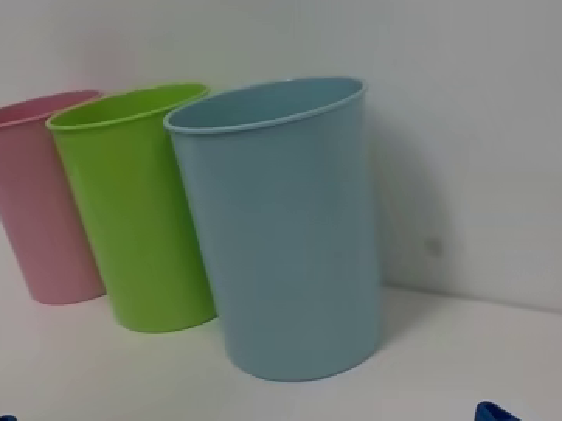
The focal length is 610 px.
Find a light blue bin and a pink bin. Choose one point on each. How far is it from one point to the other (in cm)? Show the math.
Light blue bin: at (281, 207), depth ≈ 45.0 cm
Pink bin: at (20, 165), depth ≈ 65.8 cm
Difference in the image plane ≈ 27.5 cm
Depth difference = 65.8 - 45.0 = 20.8 cm
Distance = sqrt(difference in the image plane^2 + depth difference^2) = sqrt(27.5^2 + 20.8^2) = 34.5 cm
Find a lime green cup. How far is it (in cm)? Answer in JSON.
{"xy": [121, 168], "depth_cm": 55.5}
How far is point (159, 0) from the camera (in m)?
0.65
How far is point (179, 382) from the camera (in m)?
0.55
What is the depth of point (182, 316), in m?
0.62
